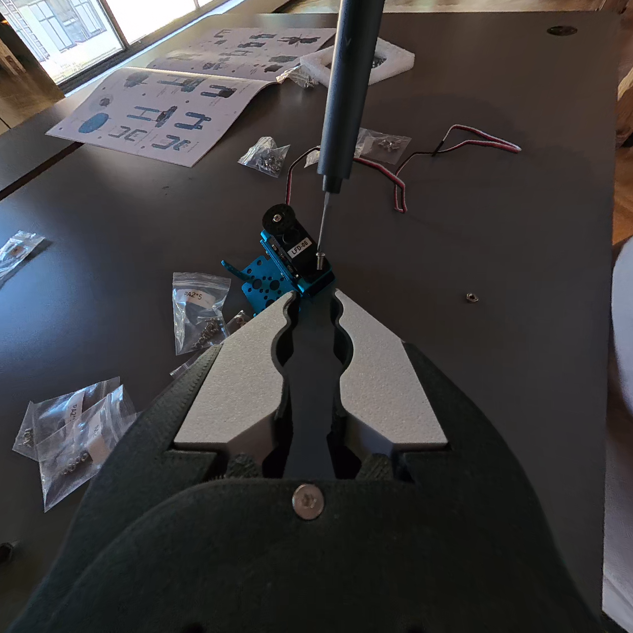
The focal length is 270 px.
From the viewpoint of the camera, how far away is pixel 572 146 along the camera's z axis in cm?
24.6

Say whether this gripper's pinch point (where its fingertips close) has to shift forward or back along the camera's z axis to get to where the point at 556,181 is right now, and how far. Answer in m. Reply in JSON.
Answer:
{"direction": "forward", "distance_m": 0.074}

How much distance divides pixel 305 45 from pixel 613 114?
44.1cm

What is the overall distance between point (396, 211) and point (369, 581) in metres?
0.239

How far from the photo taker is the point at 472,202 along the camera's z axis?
0.226 metres

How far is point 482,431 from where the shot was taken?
2.60 inches

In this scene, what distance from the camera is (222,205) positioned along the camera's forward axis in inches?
10.32

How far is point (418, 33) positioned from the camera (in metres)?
0.417

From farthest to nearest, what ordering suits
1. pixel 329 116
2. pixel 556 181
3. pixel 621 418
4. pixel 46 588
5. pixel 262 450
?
pixel 556 181
pixel 621 418
pixel 329 116
pixel 262 450
pixel 46 588

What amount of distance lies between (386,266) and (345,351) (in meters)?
0.121

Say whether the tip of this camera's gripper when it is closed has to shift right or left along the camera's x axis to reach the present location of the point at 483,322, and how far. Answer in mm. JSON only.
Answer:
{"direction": "right", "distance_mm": 109}

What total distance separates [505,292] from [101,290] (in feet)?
1.026

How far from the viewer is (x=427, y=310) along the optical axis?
7.14 inches

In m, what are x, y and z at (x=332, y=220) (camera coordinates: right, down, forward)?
(0.014, -0.085, 0.235)

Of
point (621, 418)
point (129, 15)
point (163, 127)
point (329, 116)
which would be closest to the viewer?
point (329, 116)

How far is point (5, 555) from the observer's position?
0.134 m

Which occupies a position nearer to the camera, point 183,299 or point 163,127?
point 183,299

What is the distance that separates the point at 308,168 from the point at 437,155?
0.129m

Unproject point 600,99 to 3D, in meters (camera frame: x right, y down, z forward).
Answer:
(0.295, -0.225, 0.276)

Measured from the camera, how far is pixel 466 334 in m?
0.170

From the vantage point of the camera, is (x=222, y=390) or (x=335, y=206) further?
(x=335, y=206)

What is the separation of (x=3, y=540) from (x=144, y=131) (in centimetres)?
42.8

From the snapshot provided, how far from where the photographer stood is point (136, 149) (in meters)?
0.334

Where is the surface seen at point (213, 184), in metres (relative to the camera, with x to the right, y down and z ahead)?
(-0.109, -0.139, 0.281)

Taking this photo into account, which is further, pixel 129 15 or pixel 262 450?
pixel 129 15

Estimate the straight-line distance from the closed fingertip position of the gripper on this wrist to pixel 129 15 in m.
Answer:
4.500

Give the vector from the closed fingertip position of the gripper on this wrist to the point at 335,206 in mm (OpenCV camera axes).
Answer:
(18, -86, 89)
